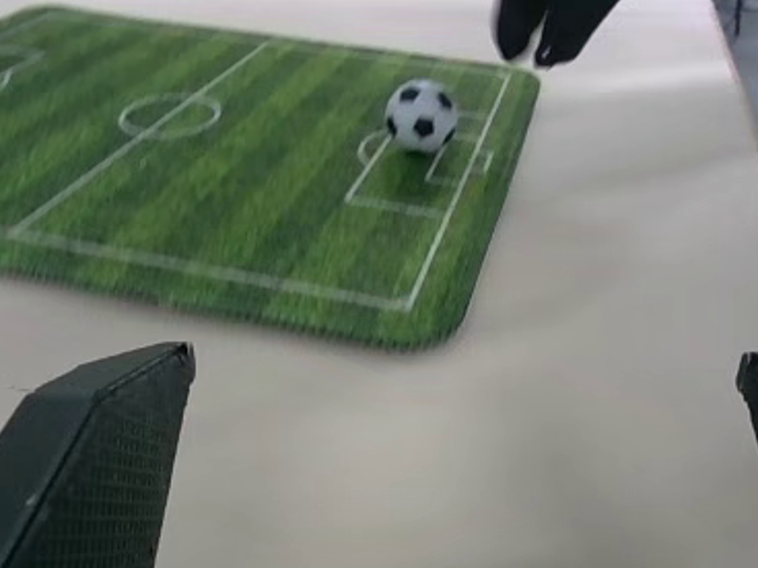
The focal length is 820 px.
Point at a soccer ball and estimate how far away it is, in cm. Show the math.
Position in the image: (421, 108)
Endpoints: (386, 117), (458, 117)
Size in pixels = 458 - 386 = 72 px
Physical size ≈ 2.2 cm
Distance = focal length × physical size / size in pixels = 820 × 2.2 / 72 = 25.1 cm
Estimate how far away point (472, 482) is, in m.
0.147
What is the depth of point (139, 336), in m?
0.176
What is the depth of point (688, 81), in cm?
33.5
